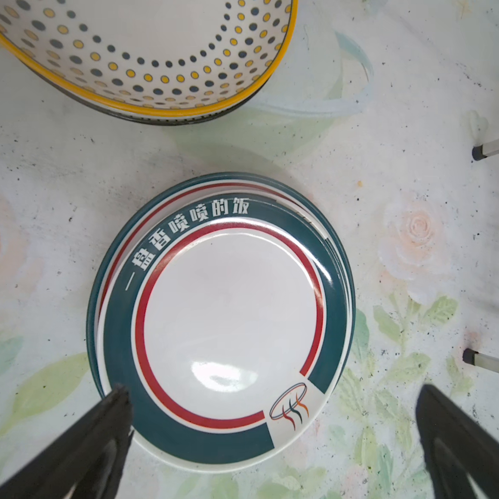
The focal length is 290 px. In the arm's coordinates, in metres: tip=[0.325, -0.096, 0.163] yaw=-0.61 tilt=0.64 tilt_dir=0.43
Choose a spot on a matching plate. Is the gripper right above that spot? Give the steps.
Matching plate: pixel (222, 303)
Spot straight below the gripper: (209, 322)
Error right in the image: about 0.010 m
Error up in the image: about 0.014 m
Image right, in the arm's axes = (cos(yaw), sin(yaw)) = (cos(-0.61), sin(-0.61)) = (0.820, -0.573)
Image up, in the arm's axes = (-sin(yaw), cos(yaw)) = (0.573, 0.820)
Move = error right * image right + error up * image up = 0.010 * (0.820, -0.573) + 0.014 * (0.573, 0.820) = (0.016, 0.006) m
Goal = tip + move = (0.325, -0.096) + (0.016, 0.006) = (0.341, -0.090) m
Distance to move = sqrt(0.016^2 + 0.006^2) = 0.017 m
Lined up (within 0.02 m)? 0.017 < 0.02, so yes
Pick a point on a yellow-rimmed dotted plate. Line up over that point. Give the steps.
Yellow-rimmed dotted plate: pixel (161, 56)
Spot straight below the gripper: (209, 322)
Error right in the image: about -0.038 m
Error up in the image: about 0.177 m
Image right, in the arm's axes = (cos(yaw), sin(yaw)) = (cos(-0.61), sin(-0.61)) = (0.820, -0.573)
Image up, in the arm's axes = (-sin(yaw), cos(yaw)) = (0.573, 0.820)
Move = error right * image right + error up * image up = -0.038 * (0.820, -0.573) + 0.177 * (0.573, 0.820) = (0.070, 0.167) m
Goal = tip + move = (0.325, -0.096) + (0.070, 0.167) = (0.395, 0.071) m
Distance to move = sqrt(0.070^2 + 0.167^2) = 0.181 m
Lined up before moving (within 0.02 m)? 0.181 >= 0.02, so no
